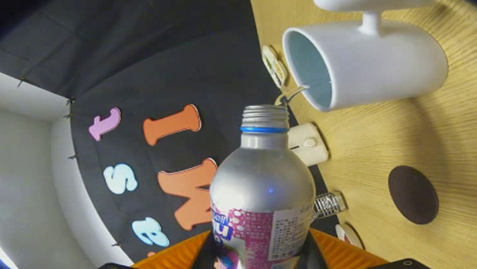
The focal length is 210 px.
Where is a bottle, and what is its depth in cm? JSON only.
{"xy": [260, 208], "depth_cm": 10.1}
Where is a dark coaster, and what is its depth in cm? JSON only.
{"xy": [413, 194], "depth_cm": 19.0}
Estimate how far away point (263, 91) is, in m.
0.876
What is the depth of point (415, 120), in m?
0.146
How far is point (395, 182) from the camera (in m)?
0.228
